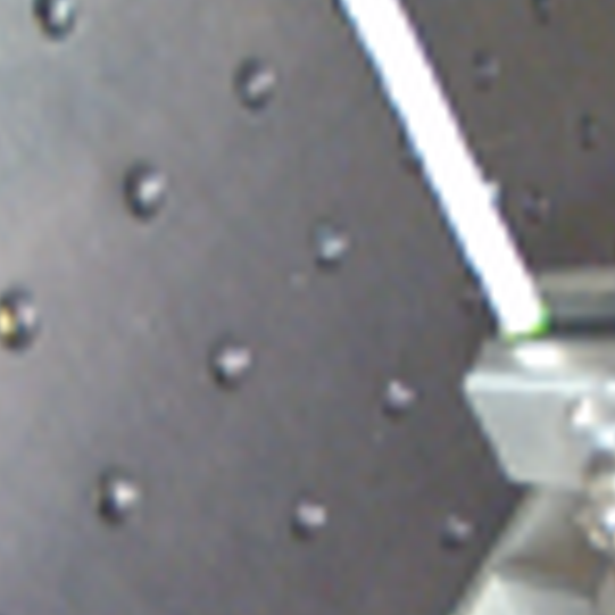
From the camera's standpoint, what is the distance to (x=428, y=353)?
6.48 inches

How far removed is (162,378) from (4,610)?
1.41 inches

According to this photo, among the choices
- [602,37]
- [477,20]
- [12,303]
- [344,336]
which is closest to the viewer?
[12,303]

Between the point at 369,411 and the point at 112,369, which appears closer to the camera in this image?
the point at 112,369

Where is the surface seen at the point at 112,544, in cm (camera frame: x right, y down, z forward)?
(-2.9, 2.7, 12.7)

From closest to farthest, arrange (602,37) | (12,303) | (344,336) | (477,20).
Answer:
(12,303)
(344,336)
(477,20)
(602,37)

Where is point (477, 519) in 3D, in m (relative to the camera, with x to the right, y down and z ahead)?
(0.034, 0.032, 0.171)

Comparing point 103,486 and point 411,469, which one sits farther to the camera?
point 411,469

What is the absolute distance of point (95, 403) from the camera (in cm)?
12.7

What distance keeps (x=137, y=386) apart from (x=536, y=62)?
107mm

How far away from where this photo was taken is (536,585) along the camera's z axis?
6.33 inches

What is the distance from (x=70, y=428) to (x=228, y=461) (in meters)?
0.027

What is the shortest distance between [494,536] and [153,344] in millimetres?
80

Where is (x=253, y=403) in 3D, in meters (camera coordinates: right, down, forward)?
(-0.009, 0.012, 0.142)

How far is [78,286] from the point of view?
0.413 feet

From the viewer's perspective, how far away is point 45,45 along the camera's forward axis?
0.407 feet

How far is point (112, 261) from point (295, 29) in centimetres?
4.6

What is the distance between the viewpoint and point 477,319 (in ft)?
0.568

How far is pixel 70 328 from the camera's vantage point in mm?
125

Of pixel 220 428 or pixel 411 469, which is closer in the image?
pixel 220 428

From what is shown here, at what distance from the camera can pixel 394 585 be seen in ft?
0.518

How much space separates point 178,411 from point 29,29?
0.162 ft

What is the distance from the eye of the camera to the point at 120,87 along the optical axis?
0.429ft
